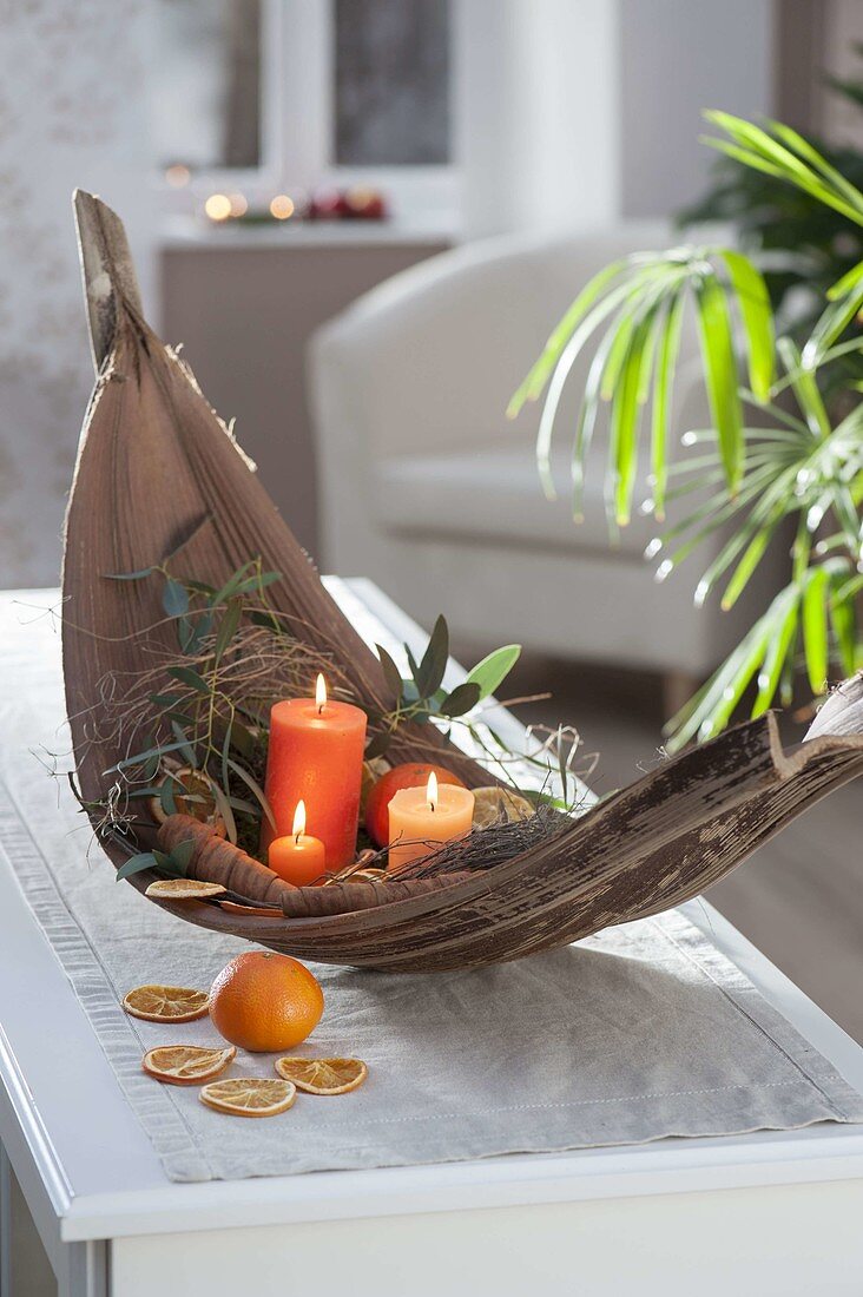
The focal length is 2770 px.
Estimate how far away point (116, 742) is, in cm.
184.0
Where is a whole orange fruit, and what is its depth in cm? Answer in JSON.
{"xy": [265, 1001], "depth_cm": 161.1}
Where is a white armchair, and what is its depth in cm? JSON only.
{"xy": [480, 467], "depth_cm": 444.2}
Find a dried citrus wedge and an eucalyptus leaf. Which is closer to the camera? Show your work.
Dried citrus wedge: at (249, 1097), depth ≈ 156.6 cm
Eucalyptus leaf: at (434, 660), depth ≈ 190.4 cm
Depths: 156.6 < 190.4
Answer: dried citrus wedge
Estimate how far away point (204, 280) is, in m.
5.323
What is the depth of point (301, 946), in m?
1.640
